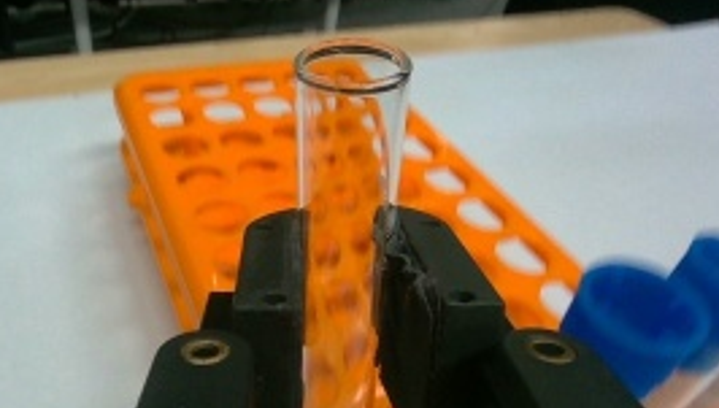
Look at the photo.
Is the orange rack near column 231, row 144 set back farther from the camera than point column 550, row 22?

nope

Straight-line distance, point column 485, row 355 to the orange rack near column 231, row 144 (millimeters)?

177 mm

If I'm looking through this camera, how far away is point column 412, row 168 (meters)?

0.235 m

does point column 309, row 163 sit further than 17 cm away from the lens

nope

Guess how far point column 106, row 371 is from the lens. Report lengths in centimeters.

19.0 cm

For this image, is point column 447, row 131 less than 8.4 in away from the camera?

nope

